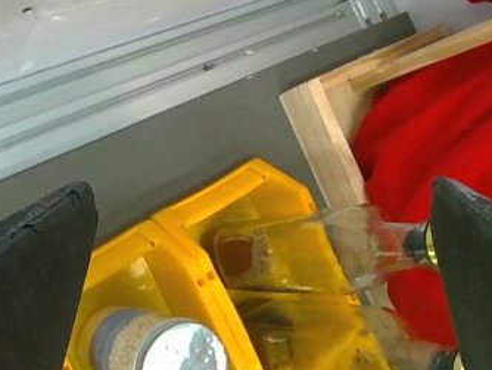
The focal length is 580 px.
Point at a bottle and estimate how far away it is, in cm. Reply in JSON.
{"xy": [345, 249], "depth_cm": 36.9}
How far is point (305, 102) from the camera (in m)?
0.579
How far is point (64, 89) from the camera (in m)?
0.531
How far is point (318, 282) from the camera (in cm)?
39.5
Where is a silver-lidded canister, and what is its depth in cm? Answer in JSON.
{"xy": [162, 363], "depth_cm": 33.4}
